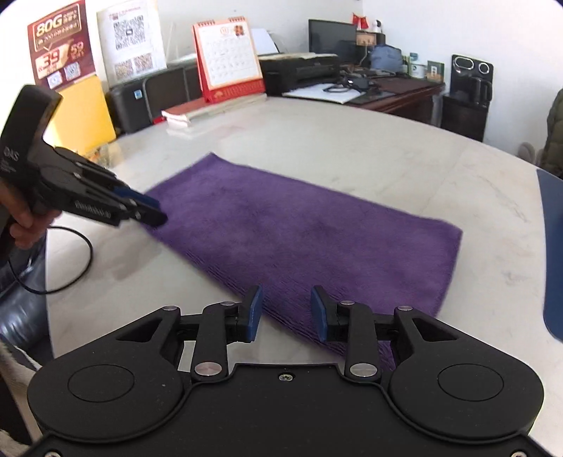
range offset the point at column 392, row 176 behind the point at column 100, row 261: 0.07 m
